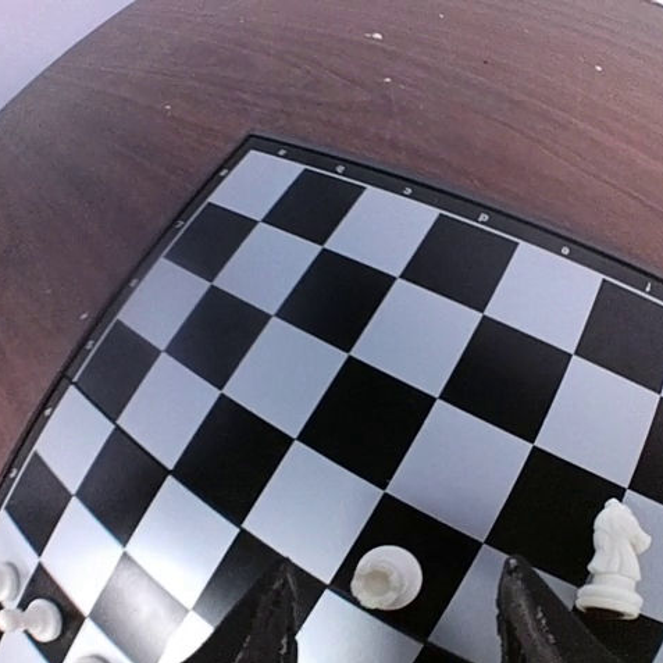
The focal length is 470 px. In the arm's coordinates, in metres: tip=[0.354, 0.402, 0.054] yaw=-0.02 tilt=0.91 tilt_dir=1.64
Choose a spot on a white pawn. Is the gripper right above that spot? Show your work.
White pawn: pixel (42, 619)
Going straight down, the gripper lands at: (410, 578)
Offset right in the picture ≈ -0.127 m
Offset up in the picture ≈ -0.031 m
Picture right, in the arm's axes = (cos(yaw), sin(yaw)) = (cos(-0.02), sin(-0.02)) = (1.000, -0.020)
Picture up, in the arm's axes = (-sin(yaw), cos(yaw)) = (0.020, 1.000)
Move = offset right × picture right + offset up × picture up = -0.127 × (1.000, -0.020) + (-0.031) × (0.020, 1.000) = (-0.128, -0.028) m
Goal = tip + move = (0.354, 0.402) + (-0.128, -0.028) = (0.226, 0.374) m
Length of the move = √((-0.128)² + (-0.028)²) = 0.131 m
Lined up (within 0.02 m)? 0.131 ≥ 0.02, so no
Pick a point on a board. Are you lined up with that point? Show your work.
Board: pixel (350, 360)
Going straight down, the gripper lands at: (410, 578)
Offset right in the picture ≈ -0.016 m
Offset up in the picture ≈ 0.067 m
Picture right, in the arm's axes = (cos(yaw), sin(yaw)) = (cos(-0.02), sin(-0.02)) = (1.000, -0.020)
Picture up, in the arm's axes = (-sin(yaw), cos(yaw)) = (0.020, 1.000)
Move = offset right × picture right + offset up × picture up = -0.016 × (1.000, -0.020) + 0.067 × (0.020, 1.000) = (-0.015, 0.067) m
Goal = tip + move = (0.354, 0.402) + (-0.015, 0.067) = (0.339, 0.469) m
Length of the move = √((-0.015)² + 0.067²) = 0.069 m
Lined up (within 0.02 m)? 0.069 ≥ 0.02, so no
